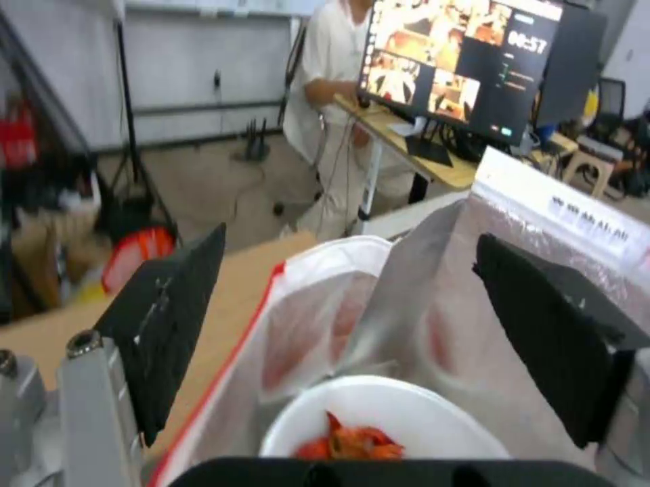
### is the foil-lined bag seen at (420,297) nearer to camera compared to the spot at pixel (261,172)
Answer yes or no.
yes

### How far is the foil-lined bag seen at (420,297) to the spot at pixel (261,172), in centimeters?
They're about 250 centimeters apart.

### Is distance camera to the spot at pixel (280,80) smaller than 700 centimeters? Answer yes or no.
yes

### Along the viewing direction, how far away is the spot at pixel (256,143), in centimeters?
Its depth is about 290 centimeters.

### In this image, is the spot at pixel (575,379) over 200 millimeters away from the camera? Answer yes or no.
no

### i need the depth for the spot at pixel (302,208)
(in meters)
2.41 meters from the camera.

